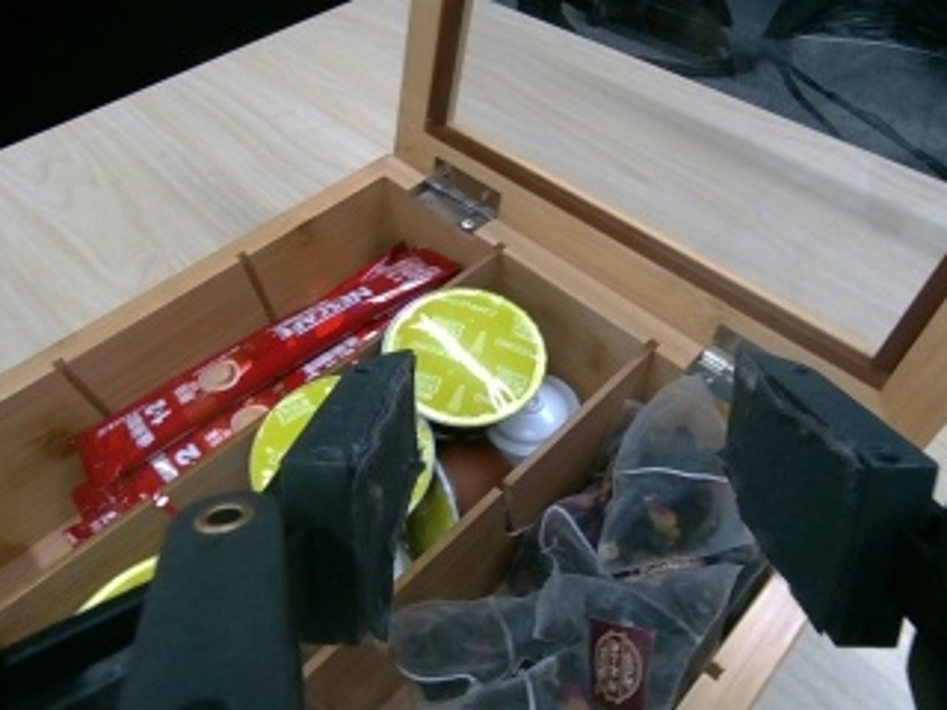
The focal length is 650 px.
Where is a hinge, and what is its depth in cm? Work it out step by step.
Pixel: (454, 196)
Edge pixels: (444, 218), (469, 178)
Span in pixels = sqrt((469 - 444)**2 + (218 - 178)**2) = 47 px
Real span ~ 1.9 cm
Depth = focal length * real span / span in pixels = 650 * 1.9 / 47 = 26.3 cm
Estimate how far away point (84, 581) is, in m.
0.176
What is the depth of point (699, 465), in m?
0.181
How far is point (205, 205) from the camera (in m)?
0.380
